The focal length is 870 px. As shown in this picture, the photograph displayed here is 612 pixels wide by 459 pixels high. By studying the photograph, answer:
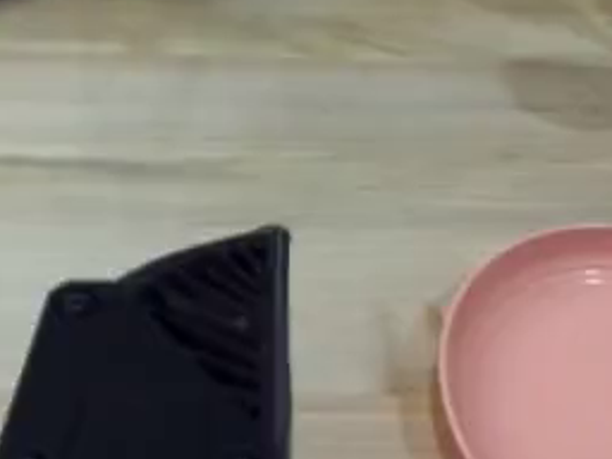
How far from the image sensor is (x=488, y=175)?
43.3 centimetres

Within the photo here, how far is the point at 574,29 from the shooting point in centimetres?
51.9

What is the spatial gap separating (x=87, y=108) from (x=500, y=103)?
8.68 inches

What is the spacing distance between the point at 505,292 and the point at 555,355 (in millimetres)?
35

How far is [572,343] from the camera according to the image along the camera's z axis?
14.58 inches

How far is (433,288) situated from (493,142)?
0.340 feet

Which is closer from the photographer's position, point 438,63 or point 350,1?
point 438,63

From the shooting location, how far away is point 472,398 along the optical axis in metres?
0.350

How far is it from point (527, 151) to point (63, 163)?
232 millimetres

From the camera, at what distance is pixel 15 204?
1.316ft

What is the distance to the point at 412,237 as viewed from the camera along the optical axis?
403mm

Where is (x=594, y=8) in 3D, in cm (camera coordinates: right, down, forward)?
(17.9, -13.7, 53.5)

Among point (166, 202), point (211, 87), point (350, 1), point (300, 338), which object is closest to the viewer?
point (300, 338)

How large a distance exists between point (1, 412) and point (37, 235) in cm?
8.7

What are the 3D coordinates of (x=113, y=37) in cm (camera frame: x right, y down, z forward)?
(-11.0, -11.0, 49.0)

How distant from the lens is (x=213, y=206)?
407mm

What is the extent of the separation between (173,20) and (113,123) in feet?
0.309

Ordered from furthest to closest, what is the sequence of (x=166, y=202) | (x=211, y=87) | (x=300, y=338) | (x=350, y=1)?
(x=350, y=1) → (x=211, y=87) → (x=166, y=202) → (x=300, y=338)

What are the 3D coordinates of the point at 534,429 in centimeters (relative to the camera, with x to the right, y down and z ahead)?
(8.8, 7.7, 34.3)

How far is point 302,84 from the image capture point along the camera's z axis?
471mm

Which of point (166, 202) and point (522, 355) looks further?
point (166, 202)

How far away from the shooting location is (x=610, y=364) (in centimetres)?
36.4

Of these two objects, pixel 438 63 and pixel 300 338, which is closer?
pixel 300 338
